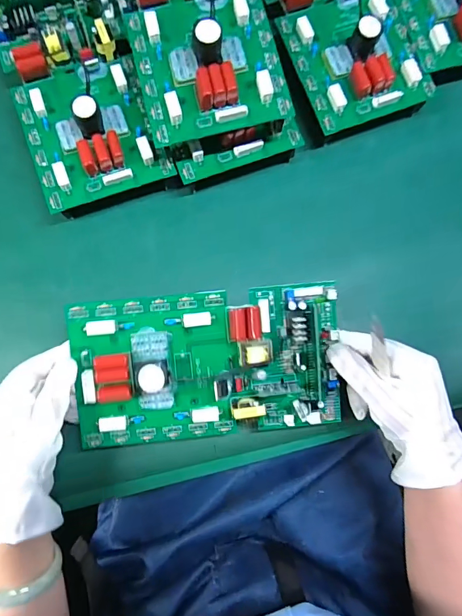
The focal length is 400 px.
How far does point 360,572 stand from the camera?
1.371 feet

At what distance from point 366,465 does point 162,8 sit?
509 mm

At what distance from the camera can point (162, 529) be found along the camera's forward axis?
430 millimetres

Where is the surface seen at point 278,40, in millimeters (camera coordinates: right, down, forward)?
(45, -269, 447)

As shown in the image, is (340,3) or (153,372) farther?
(340,3)

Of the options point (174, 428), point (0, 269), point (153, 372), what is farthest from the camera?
point (0, 269)

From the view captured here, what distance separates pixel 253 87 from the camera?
1.242ft

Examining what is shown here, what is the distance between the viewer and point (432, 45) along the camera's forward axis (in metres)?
0.446

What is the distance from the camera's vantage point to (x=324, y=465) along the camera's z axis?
42.1 cm

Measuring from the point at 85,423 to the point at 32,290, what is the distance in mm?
154

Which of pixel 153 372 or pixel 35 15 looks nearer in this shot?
pixel 153 372

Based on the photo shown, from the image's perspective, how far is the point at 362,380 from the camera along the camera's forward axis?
327 mm

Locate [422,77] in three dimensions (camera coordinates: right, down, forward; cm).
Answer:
(18.6, -22.2, 43.9)

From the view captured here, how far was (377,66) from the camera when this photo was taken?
421mm

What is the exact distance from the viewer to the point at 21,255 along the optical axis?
1.308 ft

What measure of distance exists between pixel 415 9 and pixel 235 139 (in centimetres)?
23.5

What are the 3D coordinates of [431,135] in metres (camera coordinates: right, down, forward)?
(0.208, -0.176, 0.462)

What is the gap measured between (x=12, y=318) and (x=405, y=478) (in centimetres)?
39.3

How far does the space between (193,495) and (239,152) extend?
1.226ft

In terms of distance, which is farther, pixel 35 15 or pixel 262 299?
pixel 35 15

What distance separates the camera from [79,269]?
0.400 metres

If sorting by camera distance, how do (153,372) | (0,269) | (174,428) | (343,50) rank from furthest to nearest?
(343,50), (0,269), (174,428), (153,372)

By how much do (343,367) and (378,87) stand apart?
28.0cm
